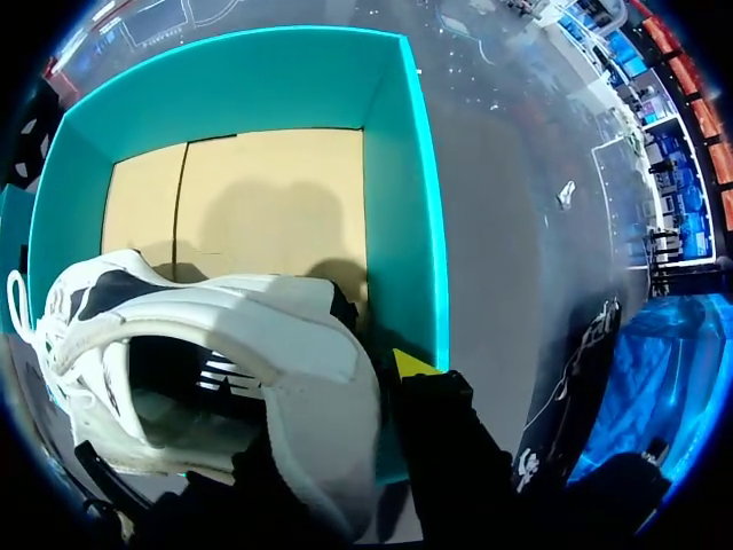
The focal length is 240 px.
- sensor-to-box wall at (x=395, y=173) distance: 15.5 cm.
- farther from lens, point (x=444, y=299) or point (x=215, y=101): Point (x=215, y=101).
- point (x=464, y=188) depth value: 28.4 cm.
